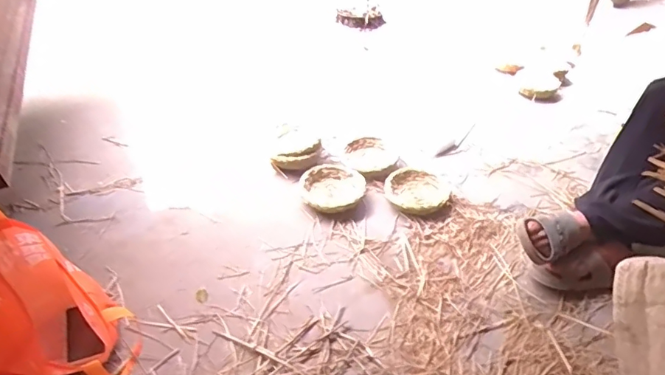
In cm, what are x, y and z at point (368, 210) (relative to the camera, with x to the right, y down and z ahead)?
(10.3, 6.5, 139.5)

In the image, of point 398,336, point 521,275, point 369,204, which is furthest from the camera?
point 369,204

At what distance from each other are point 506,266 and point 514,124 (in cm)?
75.3

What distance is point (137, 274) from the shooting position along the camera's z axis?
1.294 meters

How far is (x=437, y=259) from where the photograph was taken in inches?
48.94

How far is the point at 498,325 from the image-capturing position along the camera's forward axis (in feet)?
3.567

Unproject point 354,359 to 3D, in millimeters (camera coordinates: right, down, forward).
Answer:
(46, 362, 1023)

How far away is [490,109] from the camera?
1.892 meters

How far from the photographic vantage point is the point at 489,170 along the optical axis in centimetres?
156.5

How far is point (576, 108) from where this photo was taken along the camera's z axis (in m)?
1.883

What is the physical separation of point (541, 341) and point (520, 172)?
0.648 meters

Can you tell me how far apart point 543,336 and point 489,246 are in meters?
0.286

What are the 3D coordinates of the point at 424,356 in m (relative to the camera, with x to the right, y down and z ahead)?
(0.195, 0.358, 1.031)

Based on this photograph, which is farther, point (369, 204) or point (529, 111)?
point (529, 111)

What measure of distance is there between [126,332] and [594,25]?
102.85 inches

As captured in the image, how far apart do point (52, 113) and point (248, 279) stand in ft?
3.416

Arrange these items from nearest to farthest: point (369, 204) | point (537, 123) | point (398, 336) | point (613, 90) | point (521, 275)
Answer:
point (398, 336), point (521, 275), point (369, 204), point (537, 123), point (613, 90)

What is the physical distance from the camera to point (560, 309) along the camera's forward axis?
3.677 feet

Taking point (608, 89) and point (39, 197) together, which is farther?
point (608, 89)

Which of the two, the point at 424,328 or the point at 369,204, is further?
the point at 369,204

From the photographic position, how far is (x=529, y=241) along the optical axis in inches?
42.34

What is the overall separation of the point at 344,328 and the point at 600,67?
176.7cm

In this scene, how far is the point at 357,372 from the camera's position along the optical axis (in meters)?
1.004
